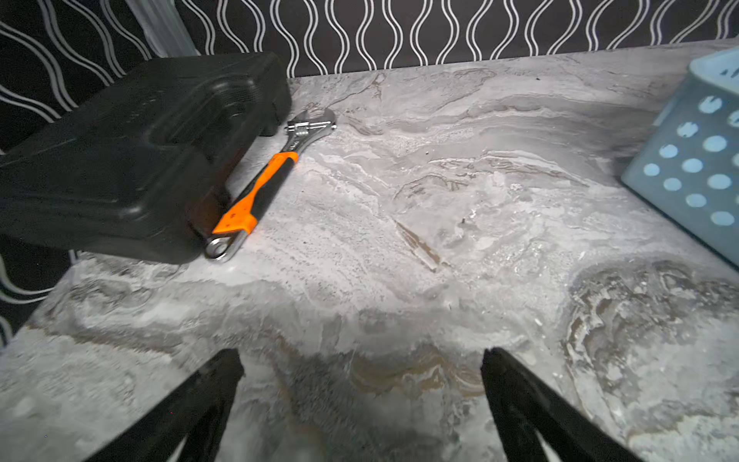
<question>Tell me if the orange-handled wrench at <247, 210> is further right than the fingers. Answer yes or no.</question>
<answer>No.</answer>
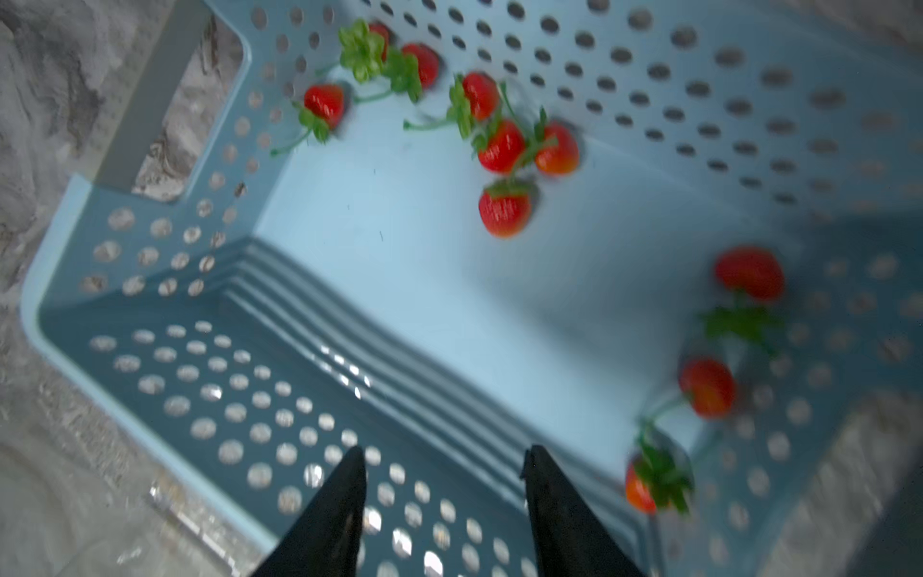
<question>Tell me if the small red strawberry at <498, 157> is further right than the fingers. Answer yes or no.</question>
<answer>Yes.</answer>
